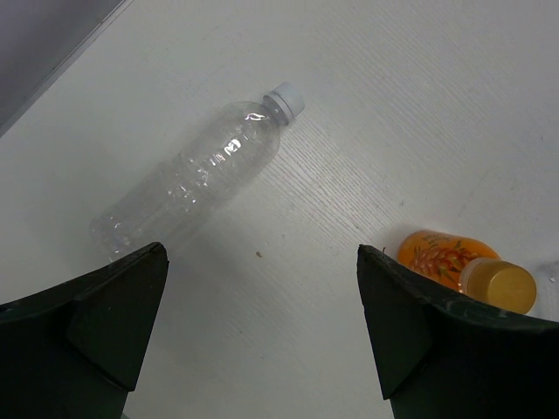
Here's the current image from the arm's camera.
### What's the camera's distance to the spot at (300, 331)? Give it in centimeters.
Around 34.4cm.

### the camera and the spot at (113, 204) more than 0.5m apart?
No

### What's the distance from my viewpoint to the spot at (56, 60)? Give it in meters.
It's 0.323m away.

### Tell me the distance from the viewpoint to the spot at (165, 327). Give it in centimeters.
Its depth is about 33.4cm.

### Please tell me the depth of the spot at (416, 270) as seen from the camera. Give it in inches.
Close to 12.1in.

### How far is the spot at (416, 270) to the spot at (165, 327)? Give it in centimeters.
I get 24.3cm.

